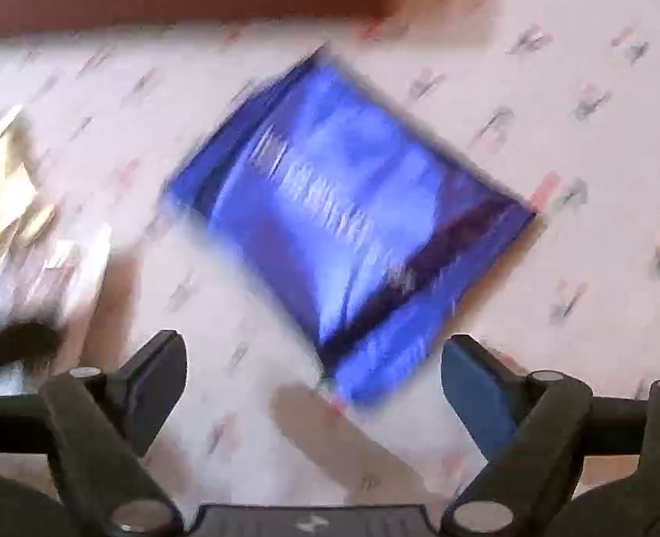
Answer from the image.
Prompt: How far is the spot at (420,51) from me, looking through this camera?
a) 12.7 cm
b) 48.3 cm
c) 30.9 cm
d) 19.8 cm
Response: d

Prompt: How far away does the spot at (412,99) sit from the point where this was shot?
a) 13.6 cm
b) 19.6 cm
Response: b

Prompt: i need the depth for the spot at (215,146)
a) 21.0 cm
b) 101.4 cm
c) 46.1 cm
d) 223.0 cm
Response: a

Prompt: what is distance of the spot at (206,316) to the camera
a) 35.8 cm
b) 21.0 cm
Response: b

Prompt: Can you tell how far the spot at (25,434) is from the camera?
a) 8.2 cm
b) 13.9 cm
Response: a

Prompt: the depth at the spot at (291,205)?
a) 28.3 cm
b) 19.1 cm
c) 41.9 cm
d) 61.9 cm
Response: b

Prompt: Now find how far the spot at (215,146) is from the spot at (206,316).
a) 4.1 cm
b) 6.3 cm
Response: b

